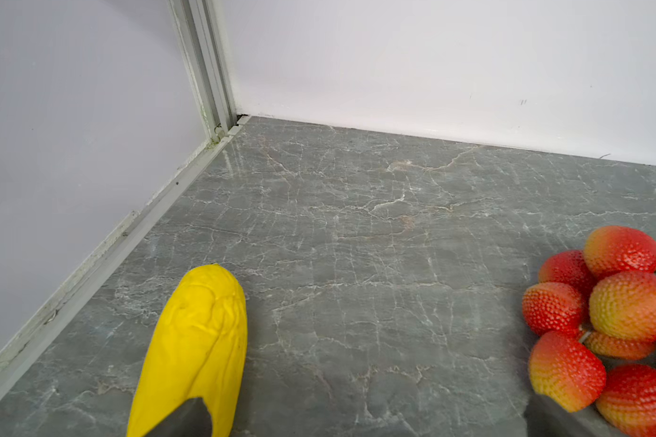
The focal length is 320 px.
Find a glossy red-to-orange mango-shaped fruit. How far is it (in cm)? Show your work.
Position in the image: (634, 301)
Endpoints: (630, 339), (638, 271)
Size in the image = √((638 − 630)² + (339 − 271)²) = 68 px
Actual size ≈ 3.5 cm
Distance = focal length × actual size ÷ size in the image = 320 × 3.5 ÷ 68 = 16.5 cm
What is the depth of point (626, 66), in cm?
36.1
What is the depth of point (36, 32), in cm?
23.9
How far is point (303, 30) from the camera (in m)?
0.389
